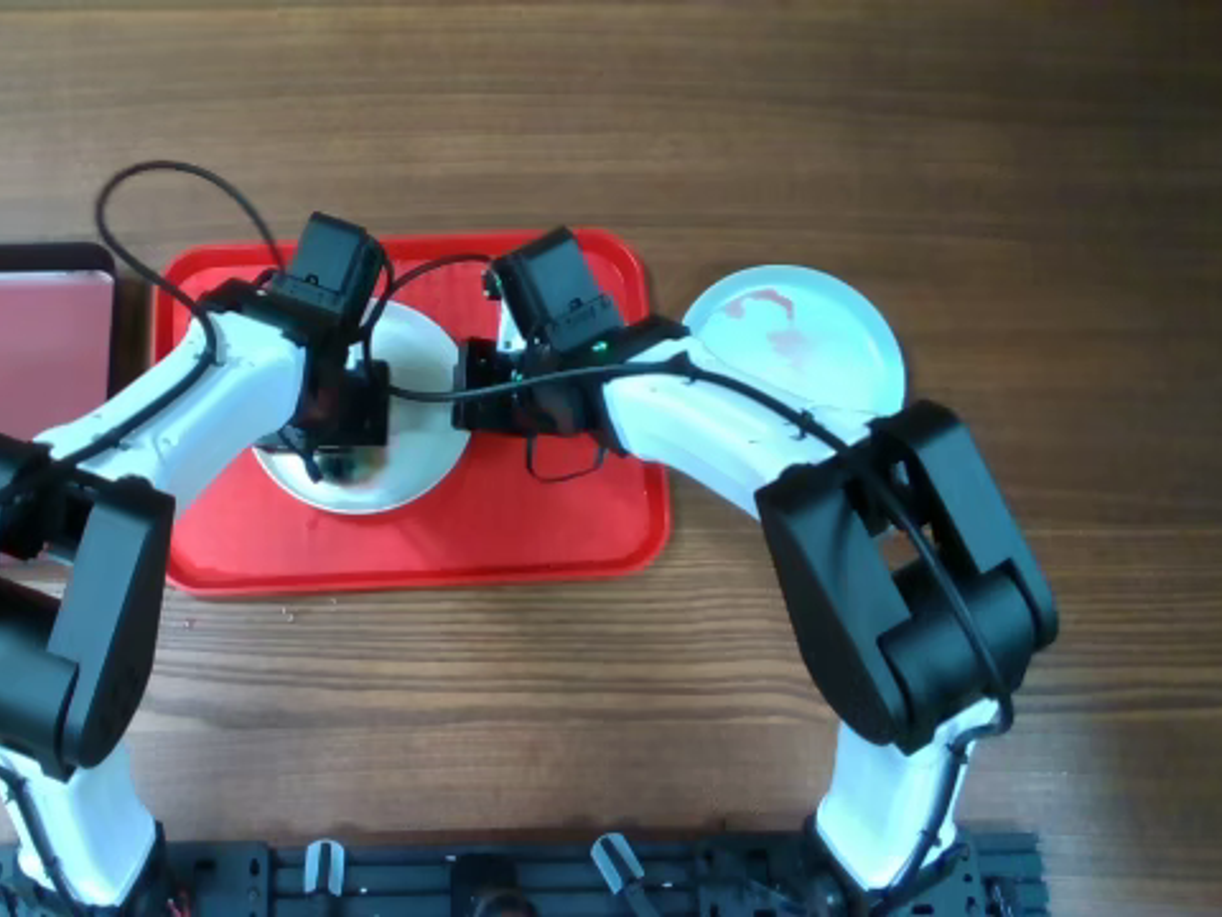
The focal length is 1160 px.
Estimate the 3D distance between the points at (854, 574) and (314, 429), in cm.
41.0
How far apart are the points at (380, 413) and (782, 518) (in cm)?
39.8
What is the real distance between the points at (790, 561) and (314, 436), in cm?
40.1
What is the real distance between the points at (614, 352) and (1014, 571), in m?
0.261
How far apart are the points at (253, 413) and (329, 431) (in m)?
0.202
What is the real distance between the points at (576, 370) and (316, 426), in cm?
19.5
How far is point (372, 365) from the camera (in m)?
0.841
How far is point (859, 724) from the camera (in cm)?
51.8
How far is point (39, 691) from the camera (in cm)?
47.5
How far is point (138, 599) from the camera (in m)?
0.481
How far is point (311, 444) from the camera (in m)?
0.833
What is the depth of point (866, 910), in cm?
67.7
